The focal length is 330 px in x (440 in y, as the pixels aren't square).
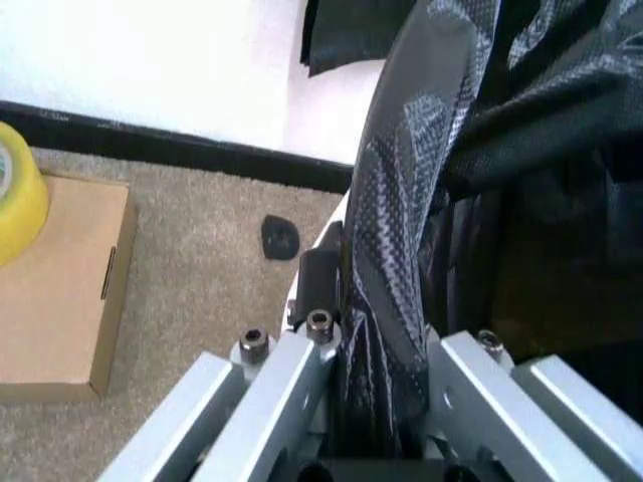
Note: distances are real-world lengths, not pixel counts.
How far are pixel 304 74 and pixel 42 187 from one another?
31.5cm

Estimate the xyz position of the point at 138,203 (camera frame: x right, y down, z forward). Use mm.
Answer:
(-257, -43, 455)

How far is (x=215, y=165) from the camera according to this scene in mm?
503

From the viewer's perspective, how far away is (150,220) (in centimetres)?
45.2

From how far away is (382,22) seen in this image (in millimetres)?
357

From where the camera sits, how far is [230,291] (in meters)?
0.452

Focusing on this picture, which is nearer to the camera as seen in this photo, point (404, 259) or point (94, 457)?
point (404, 259)

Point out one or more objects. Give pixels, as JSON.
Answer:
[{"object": "garbage bag", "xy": [402, 191]}]

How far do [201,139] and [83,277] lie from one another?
20.9 cm

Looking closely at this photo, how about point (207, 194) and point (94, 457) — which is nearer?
point (94, 457)

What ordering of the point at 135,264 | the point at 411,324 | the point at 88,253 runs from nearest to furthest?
1. the point at 411,324
2. the point at 88,253
3. the point at 135,264

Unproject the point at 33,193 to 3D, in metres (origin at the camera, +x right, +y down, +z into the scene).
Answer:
(-0.297, -0.039, 0.332)

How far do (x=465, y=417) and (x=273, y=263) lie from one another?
16.90 inches

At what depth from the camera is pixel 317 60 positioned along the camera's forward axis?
33.9 cm

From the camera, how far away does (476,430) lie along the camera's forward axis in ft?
0.228

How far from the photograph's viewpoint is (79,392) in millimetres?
326

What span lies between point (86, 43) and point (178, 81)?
0.098 meters

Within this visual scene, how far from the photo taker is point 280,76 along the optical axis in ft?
1.385
